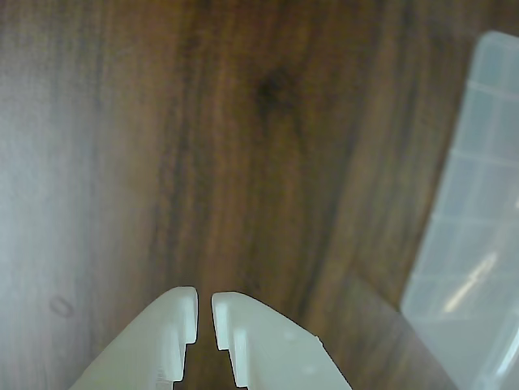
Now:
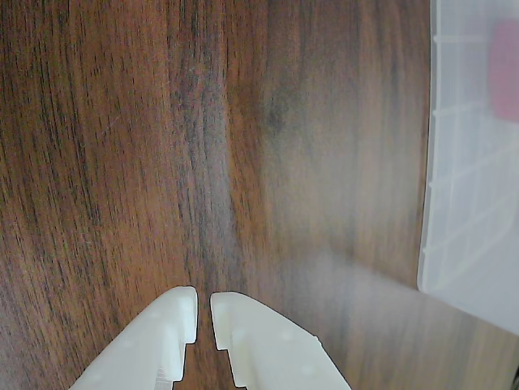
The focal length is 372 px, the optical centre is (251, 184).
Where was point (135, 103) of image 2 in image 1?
[151, 44]
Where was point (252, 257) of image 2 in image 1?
[219, 204]
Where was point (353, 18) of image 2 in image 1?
[374, 33]
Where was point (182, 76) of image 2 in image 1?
[192, 35]
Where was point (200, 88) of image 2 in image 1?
[205, 48]
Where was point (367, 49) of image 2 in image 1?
[386, 66]
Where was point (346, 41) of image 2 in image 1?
[362, 51]
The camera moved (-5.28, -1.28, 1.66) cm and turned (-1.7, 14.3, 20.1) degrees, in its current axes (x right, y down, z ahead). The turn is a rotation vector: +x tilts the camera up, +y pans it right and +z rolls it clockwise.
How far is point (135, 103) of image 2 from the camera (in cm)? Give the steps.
In image 1: (151, 44)
Lens distortion: too large to triangulate
Depth ≈ 9.6 cm
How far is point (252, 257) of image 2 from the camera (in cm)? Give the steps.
In image 1: (219, 204)
Lens distortion: small
Without the rotation = (219, 204) rotated by (1.7, -14.3, -20.1) degrees = (131, 221)
Parallax in x = 131 − 252 = -121 px
Pixels from centre = 131 − 251 = -120 px
Depth = (focal length × move right − pixels from centre × move ahead) / parallax = (372 × (-5.28) − (-120) × 1.66) / (-121) = (-1964.16 − (-199.2)) / (-121) = -1764.96 / (-121) = 14.6 cm
